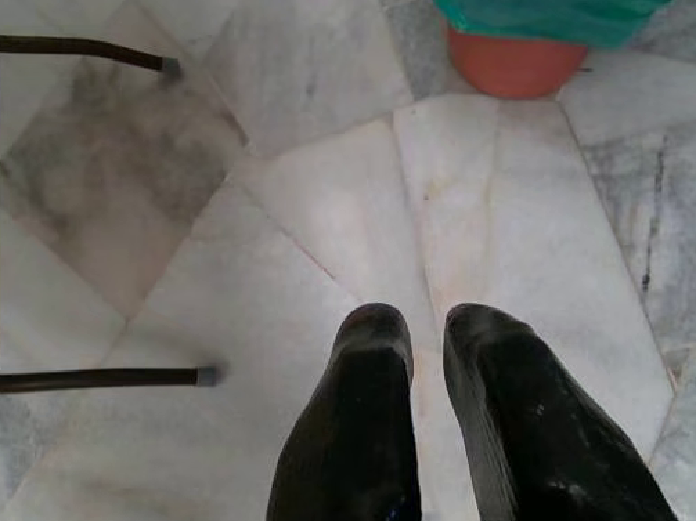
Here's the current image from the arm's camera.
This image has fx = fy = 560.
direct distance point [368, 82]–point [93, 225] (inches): 17.6
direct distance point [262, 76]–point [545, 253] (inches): 19.1
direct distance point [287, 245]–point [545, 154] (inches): 14.8
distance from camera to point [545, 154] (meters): 0.762
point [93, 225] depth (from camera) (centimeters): 80.4
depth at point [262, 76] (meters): 0.844
